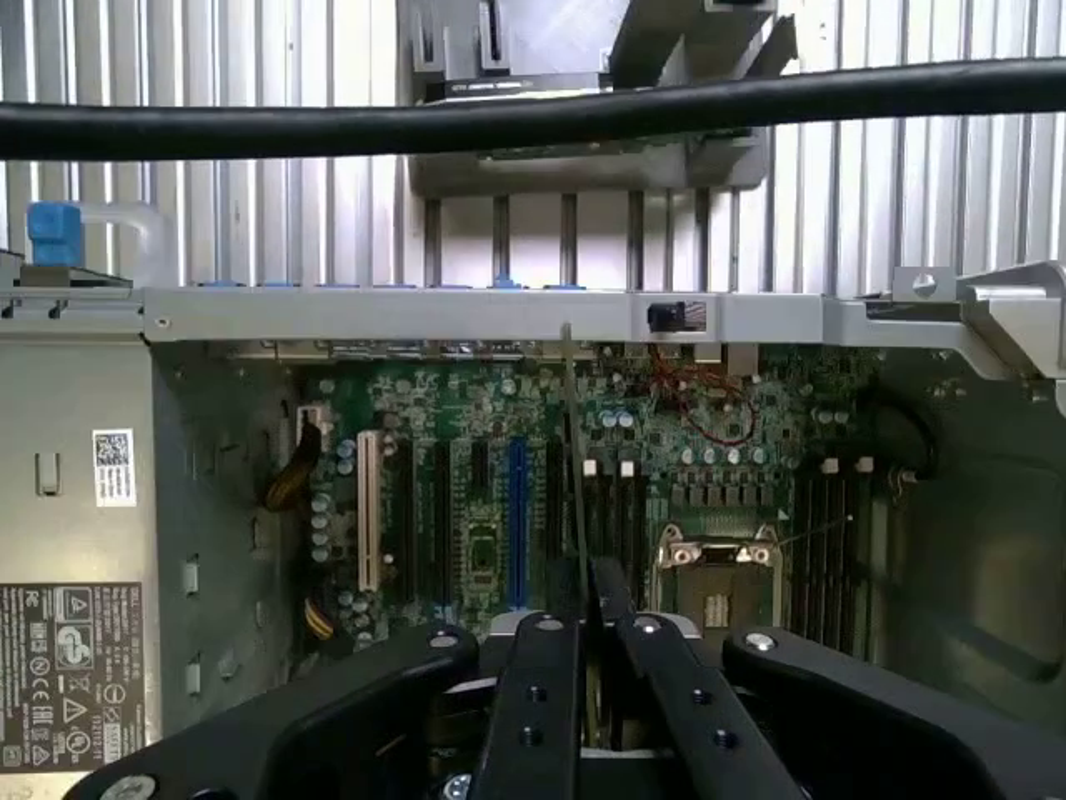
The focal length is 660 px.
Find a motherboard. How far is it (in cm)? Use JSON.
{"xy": [442, 509], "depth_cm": 36.5}
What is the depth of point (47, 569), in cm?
21.4
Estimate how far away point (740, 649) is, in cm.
10.5
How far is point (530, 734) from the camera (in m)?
0.080
